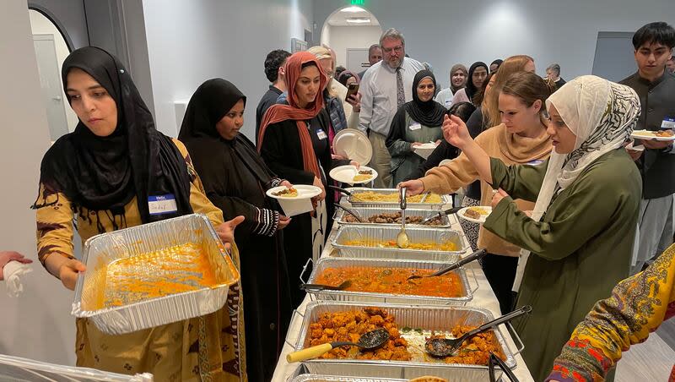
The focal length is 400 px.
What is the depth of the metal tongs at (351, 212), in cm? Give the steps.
Edges: (335, 203), (364, 221)
True span across the line of sight ≈ 18.1 cm
Span in pixels = √((364 − 335)² + (221 − 203)²) = 34 px
Depth = focal length × true span ÷ span in pixels = 400 × 18.1 ÷ 34 = 212.9 cm
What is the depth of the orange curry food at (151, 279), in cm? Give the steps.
Edges: (102, 285), (210, 263)
True span across the line of sight ≈ 29.2 cm
Span in pixels = √((210 − 102)² + (285 − 263)²) = 110 px
Depth = focal length × true span ÷ span in pixels = 400 × 29.2 ÷ 110 = 106.2 cm
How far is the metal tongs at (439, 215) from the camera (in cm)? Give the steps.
Edges: (421, 222), (462, 206)
True span across the line of sight ≈ 22.3 cm
Span in pixels = √((462 − 421)² + (222 − 206)²) = 44 px
Depth = focal length × true span ÷ span in pixels = 400 × 22.3 ÷ 44 = 202.7 cm
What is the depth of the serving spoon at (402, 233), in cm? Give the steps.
Edges: (403, 187), (402, 248)
True span across the line of sight ≈ 28.6 cm
Span in pixels = √((403 − 402)² + (248 − 187)²) = 61 px
Depth = focal length × true span ÷ span in pixels = 400 × 28.6 ÷ 61 = 187.5 cm
